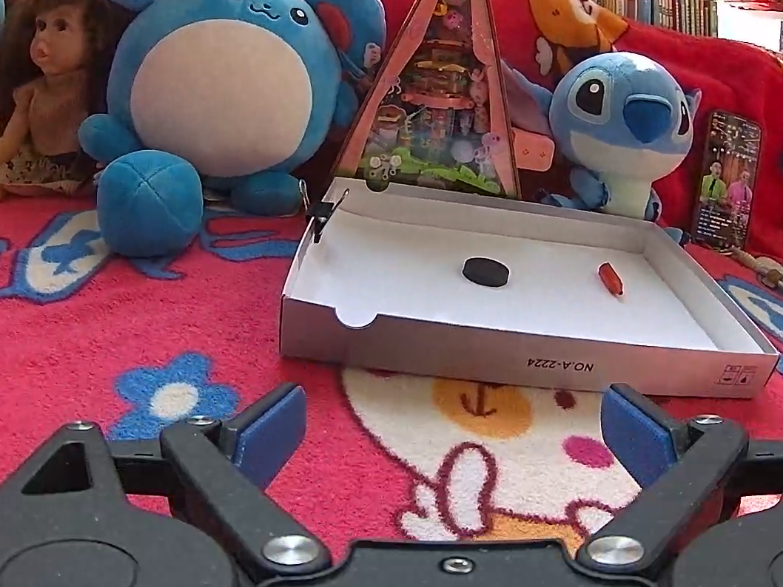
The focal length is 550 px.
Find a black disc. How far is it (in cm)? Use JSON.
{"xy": [487, 273], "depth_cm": 38.7}
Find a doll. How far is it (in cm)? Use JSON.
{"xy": [51, 66], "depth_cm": 35.4}
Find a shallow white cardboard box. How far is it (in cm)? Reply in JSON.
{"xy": [380, 293], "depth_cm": 34.7}
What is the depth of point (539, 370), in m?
0.282
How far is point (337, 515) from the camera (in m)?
0.191
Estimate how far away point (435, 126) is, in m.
0.471
